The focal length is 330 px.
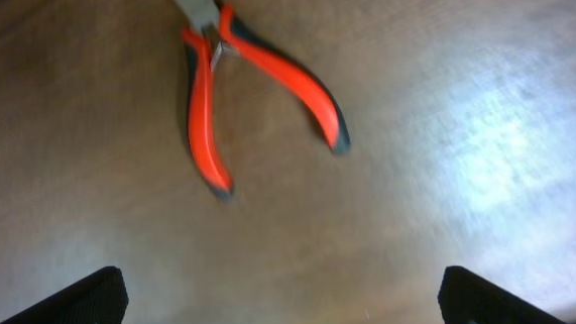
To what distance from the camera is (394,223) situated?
18.9 centimetres

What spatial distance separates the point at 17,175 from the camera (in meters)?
0.17

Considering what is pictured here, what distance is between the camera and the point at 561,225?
7.50 inches

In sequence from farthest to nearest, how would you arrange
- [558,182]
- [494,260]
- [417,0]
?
[494,260]
[558,182]
[417,0]

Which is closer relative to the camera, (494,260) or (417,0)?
(417,0)

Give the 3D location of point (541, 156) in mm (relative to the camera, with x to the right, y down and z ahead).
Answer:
(130, -3, 171)

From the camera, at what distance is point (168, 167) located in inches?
6.76

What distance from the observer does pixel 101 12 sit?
13.9 centimetres

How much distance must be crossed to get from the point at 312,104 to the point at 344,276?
116 mm

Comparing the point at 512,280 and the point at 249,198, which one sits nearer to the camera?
the point at 249,198

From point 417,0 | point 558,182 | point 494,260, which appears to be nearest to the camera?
point 417,0

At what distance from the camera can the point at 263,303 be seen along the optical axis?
0.710 feet

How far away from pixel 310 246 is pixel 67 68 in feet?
0.52

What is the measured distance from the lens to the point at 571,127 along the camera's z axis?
0.16m

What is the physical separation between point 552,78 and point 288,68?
0.12 meters

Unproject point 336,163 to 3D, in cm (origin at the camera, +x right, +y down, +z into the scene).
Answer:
(2.5, 0.1, 17.2)

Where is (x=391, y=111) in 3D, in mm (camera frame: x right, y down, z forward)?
(50, -24, 160)

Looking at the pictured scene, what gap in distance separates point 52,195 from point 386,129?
0.609 feet

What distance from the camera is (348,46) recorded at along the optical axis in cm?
14.7

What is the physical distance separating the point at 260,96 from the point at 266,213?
0.220ft

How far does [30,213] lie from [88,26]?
117 mm

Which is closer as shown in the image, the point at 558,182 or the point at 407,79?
the point at 407,79

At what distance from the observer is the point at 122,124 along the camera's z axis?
16.1 centimetres
